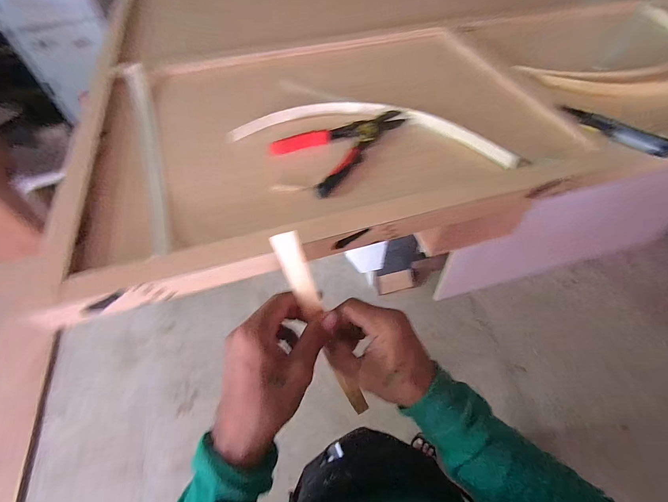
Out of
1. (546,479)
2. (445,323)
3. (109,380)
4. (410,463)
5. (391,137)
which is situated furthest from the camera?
(445,323)

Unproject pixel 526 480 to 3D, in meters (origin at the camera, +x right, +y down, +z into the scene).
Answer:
(0.180, 0.214, 0.289)

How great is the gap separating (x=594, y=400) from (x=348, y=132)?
5.230ft

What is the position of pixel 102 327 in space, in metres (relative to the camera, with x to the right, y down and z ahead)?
(-1.132, 0.373, 1.515)

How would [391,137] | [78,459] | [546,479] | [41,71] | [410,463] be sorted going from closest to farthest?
[546,479] < [410,463] < [391,137] < [78,459] < [41,71]

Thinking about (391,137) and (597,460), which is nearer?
(391,137)

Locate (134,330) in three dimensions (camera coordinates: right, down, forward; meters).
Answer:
(-0.973, 0.385, 1.515)

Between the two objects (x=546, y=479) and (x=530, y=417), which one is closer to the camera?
(x=546, y=479)

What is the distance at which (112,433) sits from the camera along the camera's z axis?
131.1 cm

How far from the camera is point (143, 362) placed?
1470 mm

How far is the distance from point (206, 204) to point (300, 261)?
223mm

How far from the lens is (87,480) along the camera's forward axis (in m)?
1.206

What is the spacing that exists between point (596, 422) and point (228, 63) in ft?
6.190

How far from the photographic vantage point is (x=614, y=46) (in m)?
0.708

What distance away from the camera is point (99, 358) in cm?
145.3

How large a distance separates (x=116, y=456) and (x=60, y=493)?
18.4cm

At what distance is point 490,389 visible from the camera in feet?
5.356

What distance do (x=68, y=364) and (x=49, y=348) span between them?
166 mm

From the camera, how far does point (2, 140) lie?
1.706 m

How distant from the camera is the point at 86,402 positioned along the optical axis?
1.354m

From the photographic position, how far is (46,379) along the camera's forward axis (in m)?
1.411

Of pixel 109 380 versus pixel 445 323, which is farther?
pixel 445 323

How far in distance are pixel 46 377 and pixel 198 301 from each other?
0.710m
